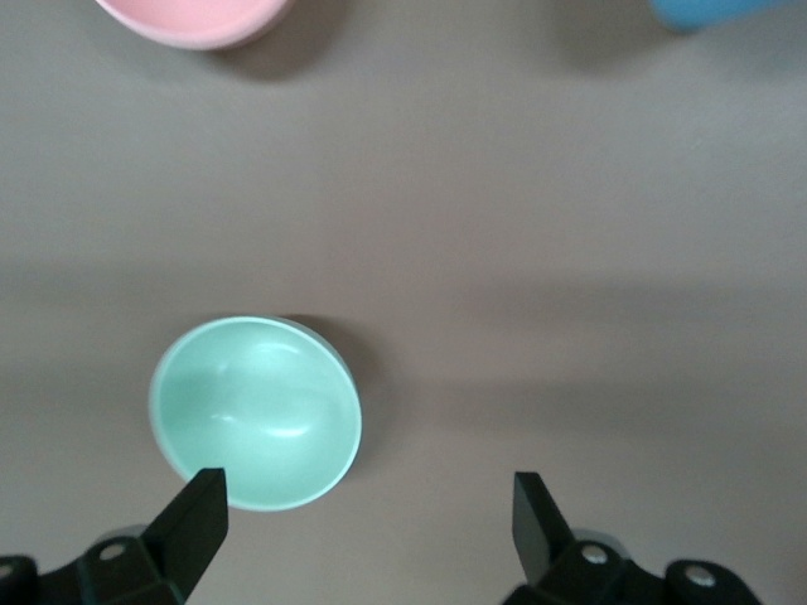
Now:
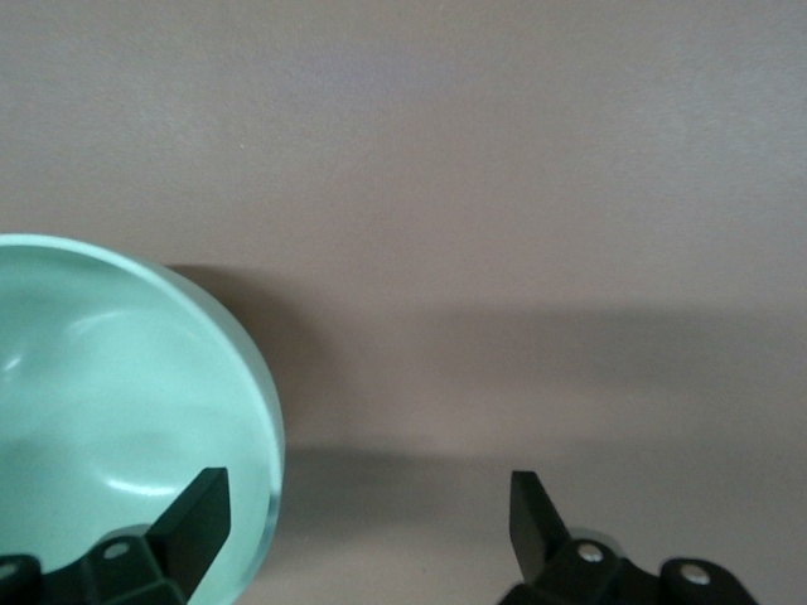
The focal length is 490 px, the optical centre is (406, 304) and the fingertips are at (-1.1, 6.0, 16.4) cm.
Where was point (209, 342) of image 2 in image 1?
[315, 355]
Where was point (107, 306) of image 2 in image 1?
[262, 339]
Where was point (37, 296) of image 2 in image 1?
[236, 337]
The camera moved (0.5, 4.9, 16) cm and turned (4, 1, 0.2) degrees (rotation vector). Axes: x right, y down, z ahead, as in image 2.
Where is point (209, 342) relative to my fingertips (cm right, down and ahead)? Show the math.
In image 1: (315, 355)
Lens distortion: small
Corrected for the turn = (315, 355) rotated by (-4, -1, -0.2) degrees = (305, 390)
Shift in x = 305 - 209 = 96 px
Pixels from centre = 305 - 406 = -101 px
Depth = (focal length * move right - pixels from centre * move ahead) / shift = (490 * 0.5 - (-101) * 16) / 96 = (245 - (-1616)) / 96 = 1861 / 96 = 19.4 cm
Right of the camera = (x - centre x) * depth / focal length = (209 - 406) * 19.4 / 490 = -7.8 cm
Down from the camera = (y - centre y) * depth / focal length = (342 - 304) * 19.4 / 490 = 1.5 cm
From the fingertips = (right, down, depth) - fingertips = (-7.8, 1.5, 19.4) - (-1.1, 6.0, 16.4) = (-6.7, -4.5, 3.0) cm
Between the fingers? no
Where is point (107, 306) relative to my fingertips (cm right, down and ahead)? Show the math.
In image 1: (262, 339)
Lens distortion: small
Corrected for the turn = (262, 339) rotated by (-4, -1, -0.2) degrees = (252, 374)
Shift in x = 252 - 107 = 145 px
Pixels from centre = 252 - 406 = -154 px
Depth = (focal length * move right - pixels from centre * move ahead) / shift = (490 * 0.5 - (-154) * 16) / 145 = (245 - (-2464)) / 145 = 2709 / 145 = 18.7 cm
Right of the camera: about -11.6 cm
Down from the camera: about 0.1 cm
From the fingertips = (right, down, depth) - fingertips = (-11.6, 0.1, 18.7) - (-1.1, 6.0, 16.4) = (-10.5, -5.9, 2.3) cm
Between the fingers? no
